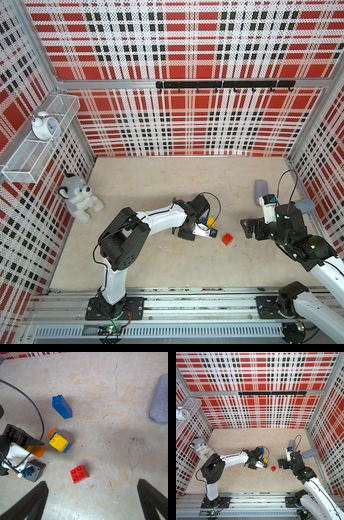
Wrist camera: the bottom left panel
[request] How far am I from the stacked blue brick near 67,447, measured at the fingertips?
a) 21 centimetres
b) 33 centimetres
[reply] a
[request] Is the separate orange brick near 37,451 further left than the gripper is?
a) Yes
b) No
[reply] a
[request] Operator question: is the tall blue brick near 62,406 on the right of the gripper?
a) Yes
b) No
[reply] b
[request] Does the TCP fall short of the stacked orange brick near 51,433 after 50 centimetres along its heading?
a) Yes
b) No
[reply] b
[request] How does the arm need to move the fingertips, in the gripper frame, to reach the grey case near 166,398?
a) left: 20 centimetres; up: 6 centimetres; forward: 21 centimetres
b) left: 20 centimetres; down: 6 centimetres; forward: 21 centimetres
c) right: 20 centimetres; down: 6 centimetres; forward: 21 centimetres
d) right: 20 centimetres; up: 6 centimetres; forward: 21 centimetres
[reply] d
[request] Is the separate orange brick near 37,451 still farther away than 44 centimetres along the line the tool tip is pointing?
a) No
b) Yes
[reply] a
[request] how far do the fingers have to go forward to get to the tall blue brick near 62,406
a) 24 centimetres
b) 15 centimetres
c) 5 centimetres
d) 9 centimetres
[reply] a
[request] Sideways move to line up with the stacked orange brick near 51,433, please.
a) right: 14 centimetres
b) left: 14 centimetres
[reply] b
